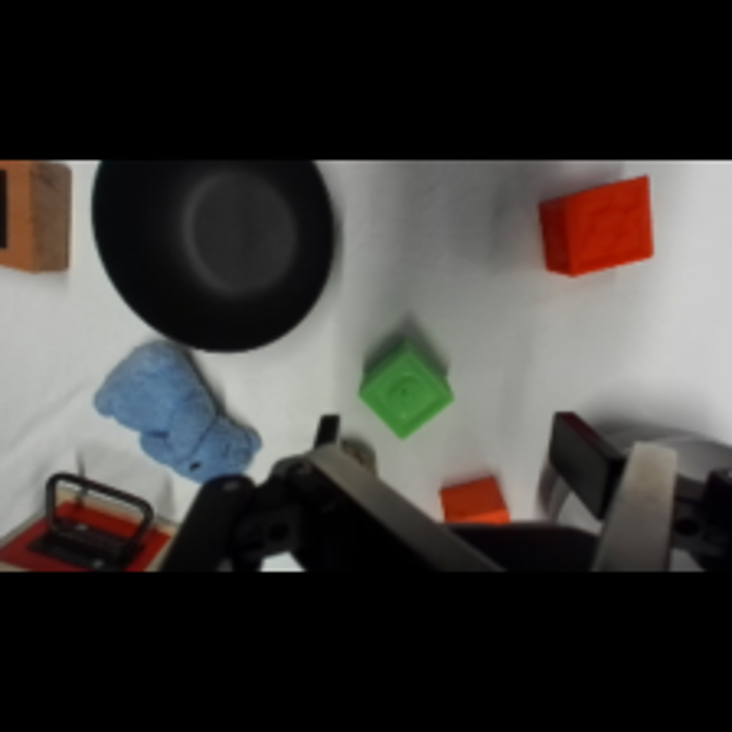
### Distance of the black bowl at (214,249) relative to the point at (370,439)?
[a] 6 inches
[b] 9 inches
b

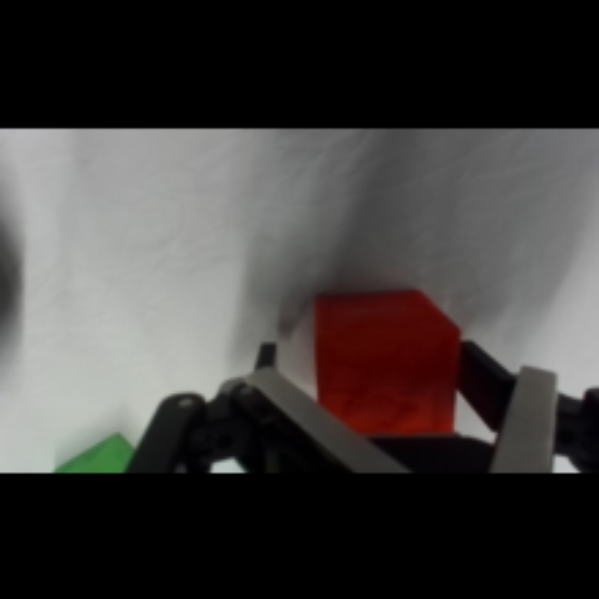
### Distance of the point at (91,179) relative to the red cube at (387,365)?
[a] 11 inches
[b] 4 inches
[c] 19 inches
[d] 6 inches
d

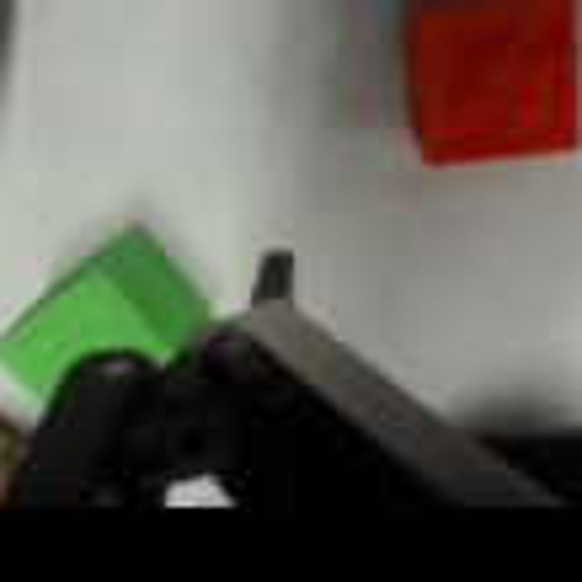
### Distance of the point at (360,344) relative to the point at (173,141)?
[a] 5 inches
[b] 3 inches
a

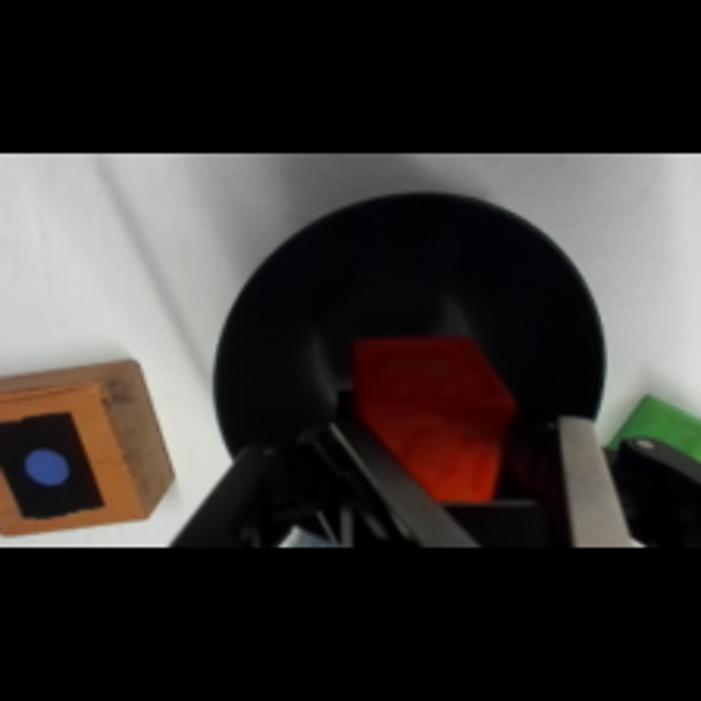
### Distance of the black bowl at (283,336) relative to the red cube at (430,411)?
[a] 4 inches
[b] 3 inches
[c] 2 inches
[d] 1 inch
a

